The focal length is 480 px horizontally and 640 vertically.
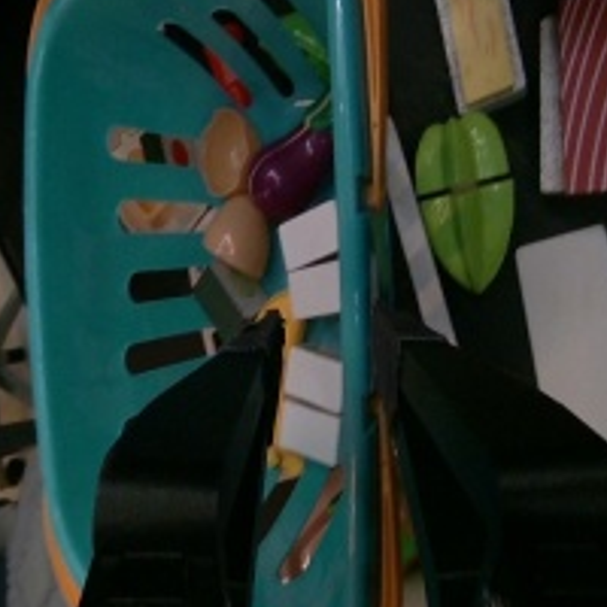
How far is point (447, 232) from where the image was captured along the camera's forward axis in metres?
0.277

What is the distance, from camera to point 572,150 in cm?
24.7

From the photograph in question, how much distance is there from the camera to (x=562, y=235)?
0.903ft

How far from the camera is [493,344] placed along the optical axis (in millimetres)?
294

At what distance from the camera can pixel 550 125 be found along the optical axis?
10.07 inches

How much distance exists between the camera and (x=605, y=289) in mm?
268

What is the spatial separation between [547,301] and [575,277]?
0.017m

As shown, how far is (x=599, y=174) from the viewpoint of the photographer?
0.243 meters

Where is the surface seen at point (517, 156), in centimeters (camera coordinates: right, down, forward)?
(12.7, -6.5, 28.3)

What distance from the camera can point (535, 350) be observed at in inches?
11.19

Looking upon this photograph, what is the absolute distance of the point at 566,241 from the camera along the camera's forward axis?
0.901ft

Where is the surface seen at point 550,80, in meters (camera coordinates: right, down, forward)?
(0.133, -0.090, 0.256)

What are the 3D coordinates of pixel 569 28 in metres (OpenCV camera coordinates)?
(0.138, -0.107, 0.247)
